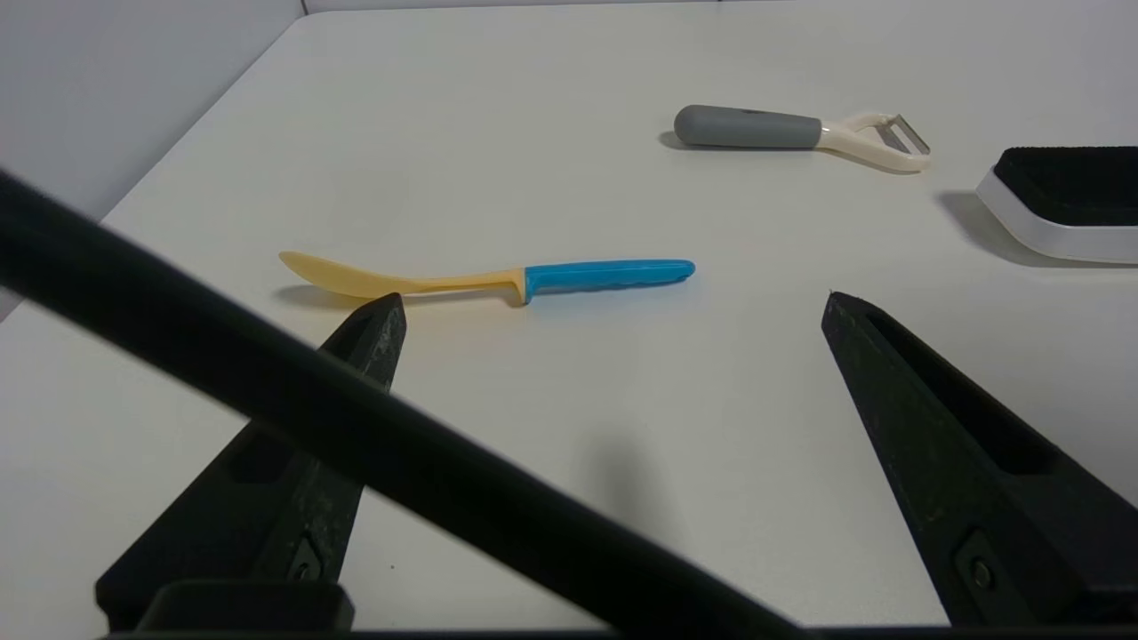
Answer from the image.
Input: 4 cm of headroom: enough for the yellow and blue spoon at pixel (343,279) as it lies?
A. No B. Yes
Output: B.
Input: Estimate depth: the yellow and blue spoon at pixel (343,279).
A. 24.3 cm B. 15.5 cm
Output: A.
